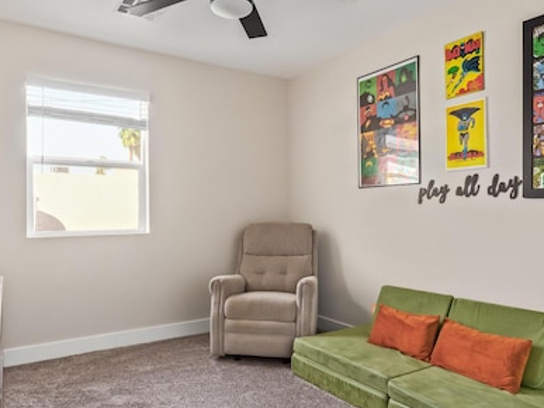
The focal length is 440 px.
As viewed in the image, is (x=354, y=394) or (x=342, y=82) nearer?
(x=354, y=394)

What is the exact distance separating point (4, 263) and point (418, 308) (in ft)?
9.82

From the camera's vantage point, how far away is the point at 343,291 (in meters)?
3.92

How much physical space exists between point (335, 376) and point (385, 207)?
4.64 ft

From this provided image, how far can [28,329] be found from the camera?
11.0 feet

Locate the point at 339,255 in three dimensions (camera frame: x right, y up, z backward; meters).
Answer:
(0.62, -0.47, -3.97)

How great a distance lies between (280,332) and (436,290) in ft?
3.83

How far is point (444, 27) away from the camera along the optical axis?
3050 millimetres

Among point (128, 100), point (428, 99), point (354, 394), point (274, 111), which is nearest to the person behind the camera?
point (354, 394)

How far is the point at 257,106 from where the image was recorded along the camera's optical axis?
4489 millimetres

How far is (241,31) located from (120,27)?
0.92m

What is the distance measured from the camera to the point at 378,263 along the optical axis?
357cm

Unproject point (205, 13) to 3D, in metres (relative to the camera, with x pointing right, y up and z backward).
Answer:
(-0.46, 1.34, -3.09)

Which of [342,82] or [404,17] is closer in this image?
[404,17]

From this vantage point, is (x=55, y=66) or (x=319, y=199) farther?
(x=319, y=199)

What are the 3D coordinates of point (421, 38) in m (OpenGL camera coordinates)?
(1.10, 1.22, -3.21)

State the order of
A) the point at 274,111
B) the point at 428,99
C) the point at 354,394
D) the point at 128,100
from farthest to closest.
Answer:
the point at 274,111 → the point at 128,100 → the point at 428,99 → the point at 354,394

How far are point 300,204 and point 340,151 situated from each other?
789mm

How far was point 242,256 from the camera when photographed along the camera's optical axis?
403 cm

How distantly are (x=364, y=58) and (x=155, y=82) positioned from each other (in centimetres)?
184

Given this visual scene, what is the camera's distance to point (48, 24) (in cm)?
333

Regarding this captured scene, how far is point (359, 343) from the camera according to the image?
9.57 feet

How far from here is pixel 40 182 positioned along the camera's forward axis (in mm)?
3458
